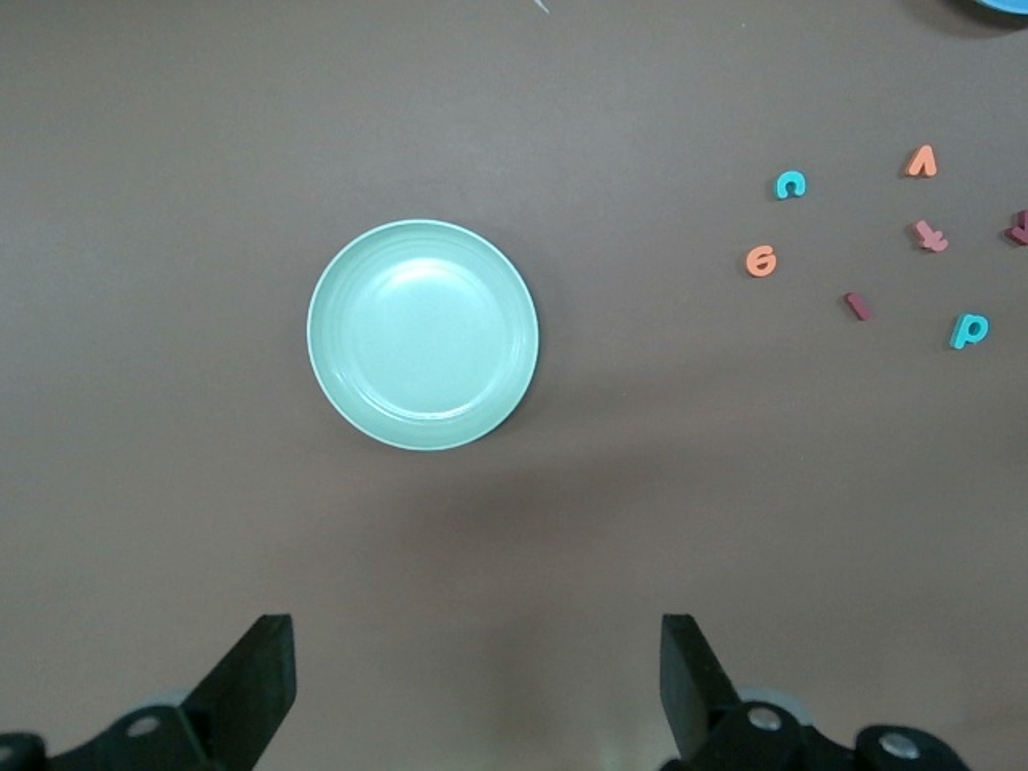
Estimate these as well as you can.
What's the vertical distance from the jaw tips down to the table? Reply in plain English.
The tips are 15.9 in up.
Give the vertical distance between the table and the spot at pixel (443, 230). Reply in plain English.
Its height is 0.8 in.
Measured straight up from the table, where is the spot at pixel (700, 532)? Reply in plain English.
Its height is 0.0 in.
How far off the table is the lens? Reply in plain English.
It's 21.7 in up.
